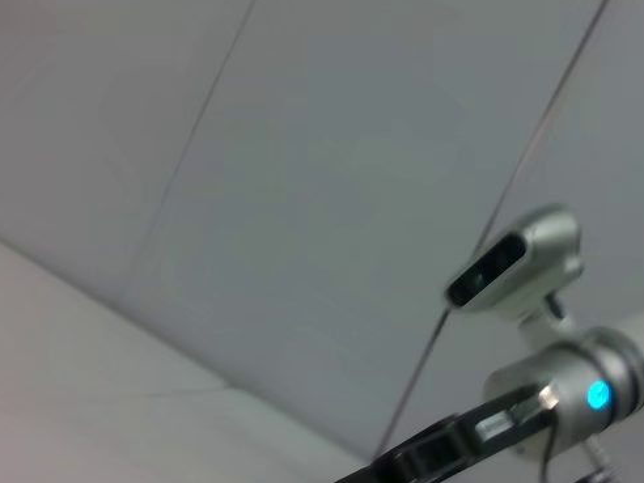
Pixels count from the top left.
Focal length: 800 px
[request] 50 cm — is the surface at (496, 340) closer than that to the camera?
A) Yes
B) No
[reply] B)
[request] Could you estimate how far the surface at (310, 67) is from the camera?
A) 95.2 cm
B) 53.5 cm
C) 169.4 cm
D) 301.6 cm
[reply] A)
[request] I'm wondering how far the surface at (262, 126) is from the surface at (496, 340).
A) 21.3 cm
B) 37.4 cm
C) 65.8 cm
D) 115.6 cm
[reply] B)
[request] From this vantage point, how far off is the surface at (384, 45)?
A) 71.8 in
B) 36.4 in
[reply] B)
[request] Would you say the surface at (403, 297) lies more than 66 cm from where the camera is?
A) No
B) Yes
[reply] B)
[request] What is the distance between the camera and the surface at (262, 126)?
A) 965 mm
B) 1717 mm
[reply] A)
